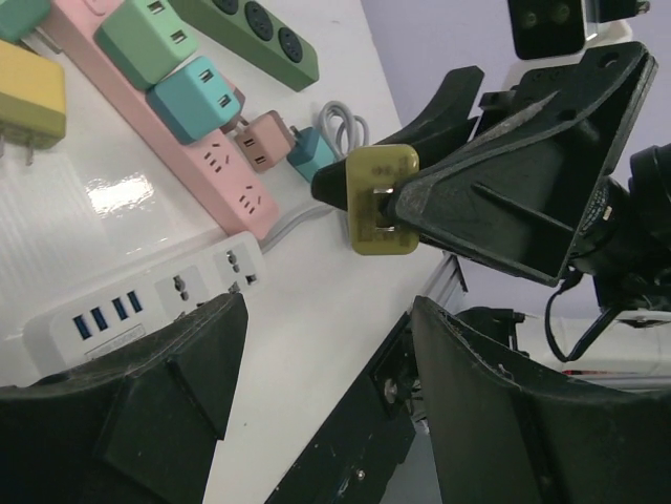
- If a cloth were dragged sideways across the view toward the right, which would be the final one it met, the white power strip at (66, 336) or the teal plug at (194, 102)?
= the teal plug
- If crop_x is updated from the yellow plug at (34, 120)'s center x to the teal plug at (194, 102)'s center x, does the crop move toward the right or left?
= right
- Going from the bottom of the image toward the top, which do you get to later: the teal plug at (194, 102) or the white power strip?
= the teal plug
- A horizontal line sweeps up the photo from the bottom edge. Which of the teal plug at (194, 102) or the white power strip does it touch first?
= the white power strip
